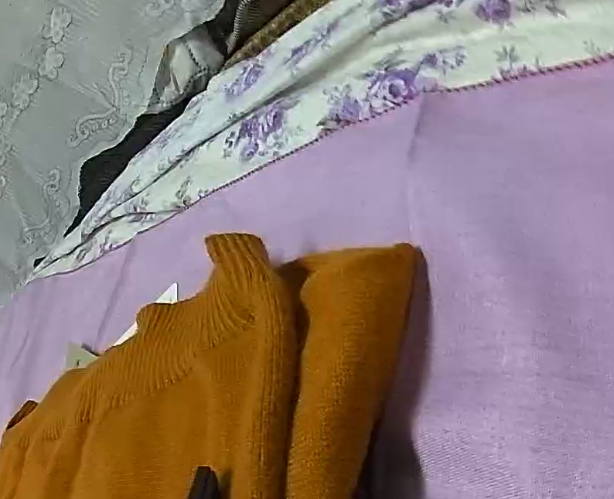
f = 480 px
* **the spot at 346,343 distance to camera (metres):** 0.11
* **the spot at 37,220-the spot at 242,130 closer to camera:** spot at 242,130
* **depth difference (the spot at 41,302 farther than the spot at 227,123) (metres):** 0.19
* **the spot at 468,471 observed depth (metres):** 0.09
